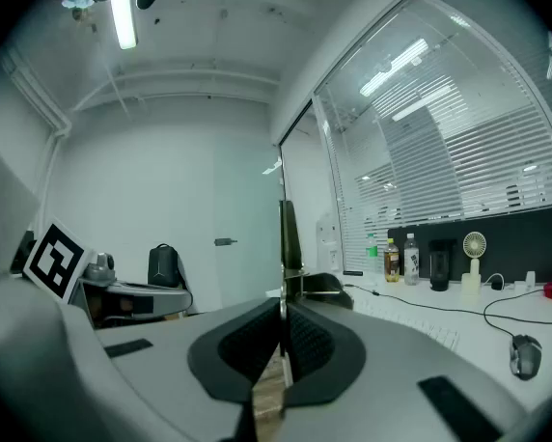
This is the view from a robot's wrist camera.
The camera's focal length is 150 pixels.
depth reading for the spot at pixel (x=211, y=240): 1.78 meters
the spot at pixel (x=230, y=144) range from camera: 1.79 meters
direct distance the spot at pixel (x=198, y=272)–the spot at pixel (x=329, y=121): 2.18 meters
